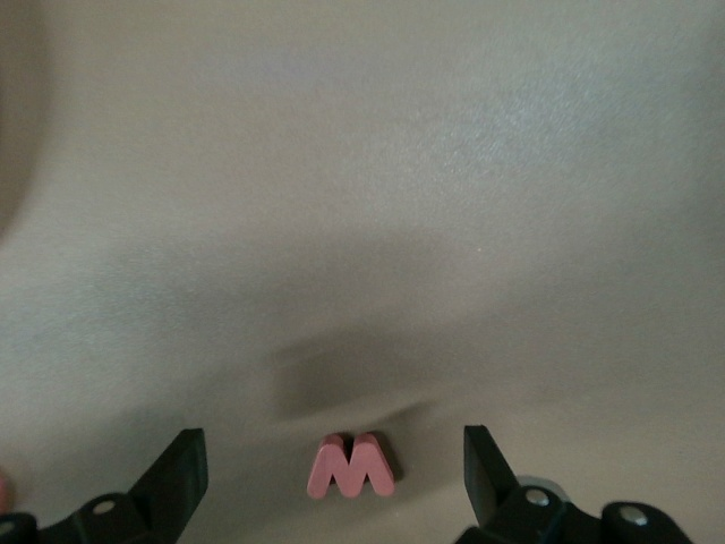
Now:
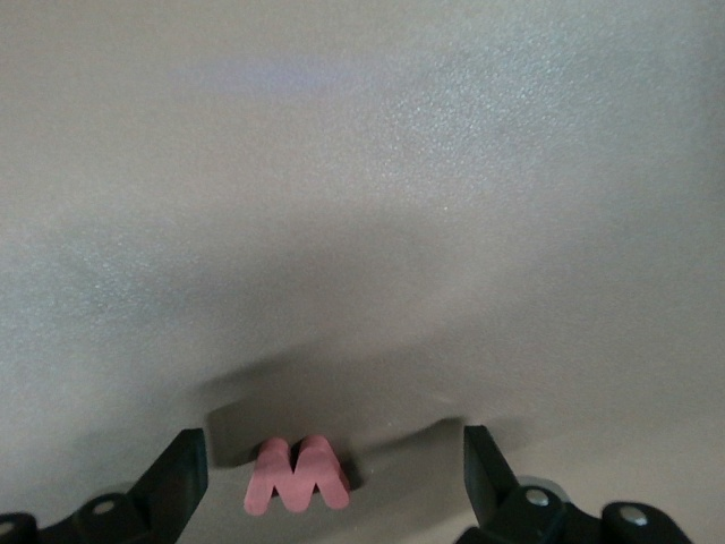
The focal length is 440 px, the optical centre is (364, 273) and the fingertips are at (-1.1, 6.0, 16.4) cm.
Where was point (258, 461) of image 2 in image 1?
[319, 453]
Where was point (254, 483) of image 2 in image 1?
[315, 471]
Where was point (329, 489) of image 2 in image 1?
[377, 478]
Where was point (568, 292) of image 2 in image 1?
[565, 299]
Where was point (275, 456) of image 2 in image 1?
[333, 449]
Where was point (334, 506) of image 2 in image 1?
[382, 493]
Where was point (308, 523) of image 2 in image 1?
[358, 507]
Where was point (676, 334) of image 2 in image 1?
[662, 336]
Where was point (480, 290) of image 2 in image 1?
[482, 293]
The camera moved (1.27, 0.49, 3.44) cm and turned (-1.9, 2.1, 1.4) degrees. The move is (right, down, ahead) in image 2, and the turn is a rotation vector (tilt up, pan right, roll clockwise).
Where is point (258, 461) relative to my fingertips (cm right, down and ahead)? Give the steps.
Same point in image 1: (319, 453)
Lens distortion: small
Without the rotation = (319, 453) rotated by (1.9, -2.1, -1.4) degrees = (308, 438)
Disparity in x = 308 - 258 = 50 px
Pixels from centre = 308 - 364 = -56 px
Depth = (focal length × move right - pixels from centre × move ahead) / disparity = (440 × 1.27 - (-56) × 3.44) / 50 = (558.8 - (-192.64)) / 50 = 751.44 / 50 = 15.0 cm
Right of the camera = (x - centre x) × depth / focal length = (258 - 364) × 15.0 / 440 = -3.6 cm
Down from the camera = (y - centre y) × depth / focal length = (461 - 273) × 15.0 / 440 = 6.4 cm
Offset = (right, down, depth) - fingertips = (-3.6, 6.4, 15.0) - (-1.1, 6.0, 16.4) = (-2.5, 0.4, -1.4) cm
Is that point where the fingertips would close? maybe
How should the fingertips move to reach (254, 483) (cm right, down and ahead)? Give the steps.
Same point in image 1: (315, 471)
Lens distortion: small
Without the rotation = (315, 471) rotated by (1.9, -2.1, -1.4) degrees = (304, 456)
Disparity in x = 304 - 254 = 50 px
Pixels from centre = 304 - 364 = -60 px
Depth = (focal length × move right - pixels from centre × move ahead) / disparity = (440 × 1.27 - (-60) × 3.44) / 50 = (558.8 - (-206.4)) / 50 = 765.2 / 50 = 15.3 cm
Right of the camera = (x - centre x) × depth / focal length = (254 - 364) × 15.3 / 440 = -3.8 cm
Down from the camera = (y - centre y) × depth / focal length = (483 - 273) × 15.3 / 440 = 7.3 cm
Offset = (right, down, depth) - fingertips = (-3.8, 7.3, 15.3) - (-1.1, 6.0, 16.4) = (-2.7, 1.3, -1.1) cm
Is that point where the fingertips would close? maybe
